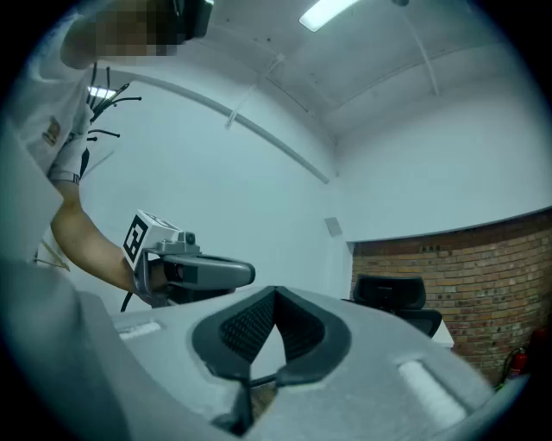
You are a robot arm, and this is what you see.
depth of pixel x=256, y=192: 102 centimeters.
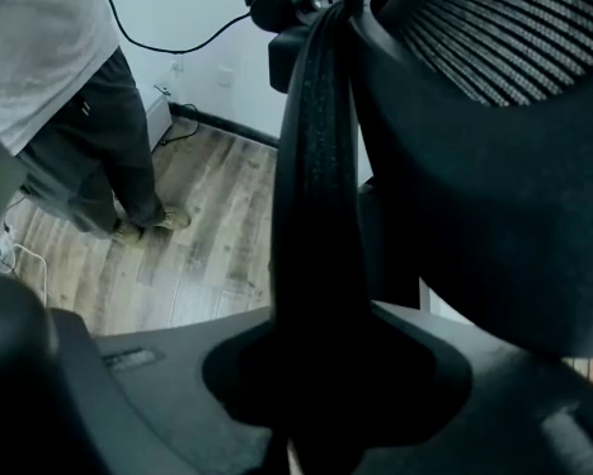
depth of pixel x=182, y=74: 77 centimeters.
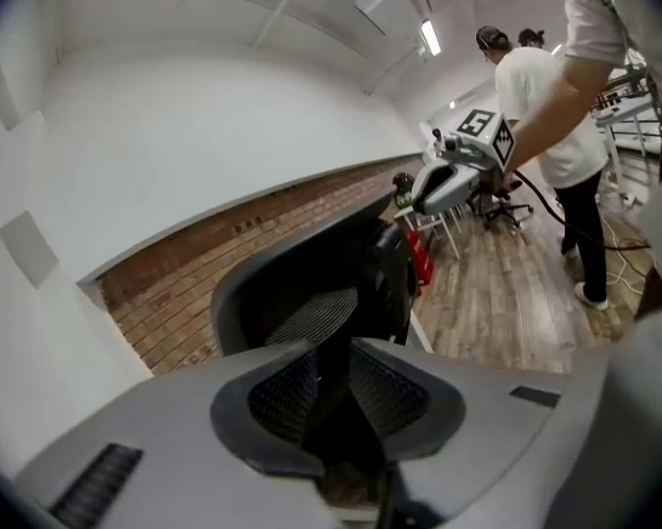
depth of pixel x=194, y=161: 76 centimeters.
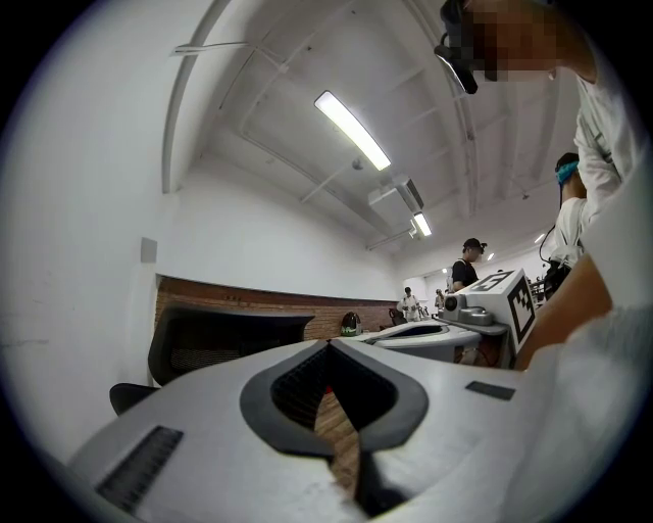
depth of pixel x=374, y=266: 438 centimeters.
